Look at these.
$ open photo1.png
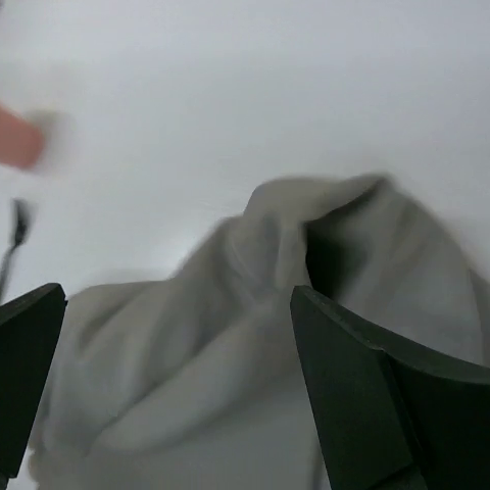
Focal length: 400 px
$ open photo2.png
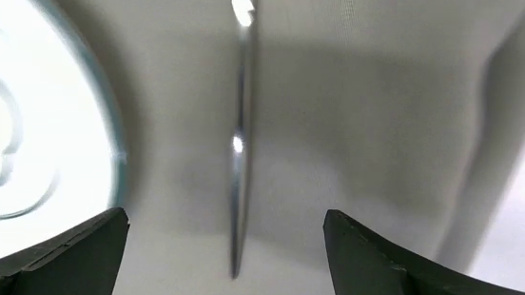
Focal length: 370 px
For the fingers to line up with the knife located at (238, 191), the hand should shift 0.6 cm to the right.
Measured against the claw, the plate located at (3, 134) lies left.
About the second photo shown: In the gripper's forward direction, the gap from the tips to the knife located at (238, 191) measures 2.5 cm.
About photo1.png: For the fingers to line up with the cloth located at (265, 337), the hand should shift 6.4 cm to the right.
